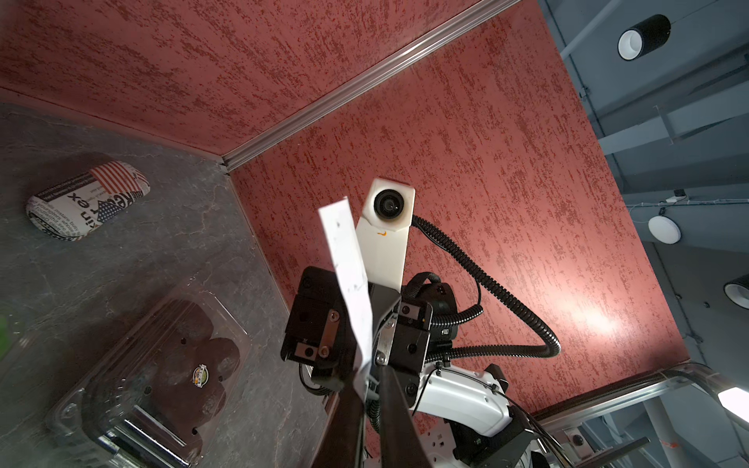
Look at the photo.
gripper to the round sticker near (x=199, y=374): go left or go right?
left
On which side, left or right, of the fingers is the flag-print pouch near (x=86, y=200)?
left
From the wrist camera, does the black tray near (x=174, y=365) show up left or right of the gripper?
left
How far ahead of your fingertips is the flag-print pouch near (x=86, y=200), counting only the way the gripper faces? (in cm) Number only.
25.4
How far in front of the tool tip does the black tray near (x=174, y=365) sit along the tool axis, ignoring sideways offset? (in cm) Number only.
14.8
